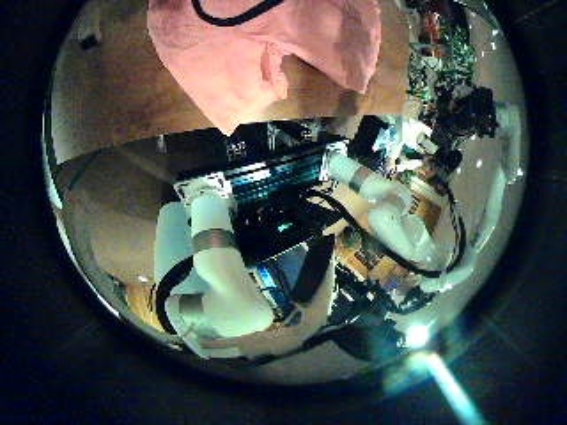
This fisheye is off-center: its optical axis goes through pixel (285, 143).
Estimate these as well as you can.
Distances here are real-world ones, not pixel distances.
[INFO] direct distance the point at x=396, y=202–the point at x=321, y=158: 283 millimetres.
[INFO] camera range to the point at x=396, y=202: 267 millimetres.
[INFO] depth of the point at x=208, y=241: 182 millimetres.
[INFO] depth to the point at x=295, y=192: 485 millimetres.
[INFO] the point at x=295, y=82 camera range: 262 millimetres.
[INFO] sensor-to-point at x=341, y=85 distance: 328 millimetres.
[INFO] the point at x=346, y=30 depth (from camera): 265 millimetres.
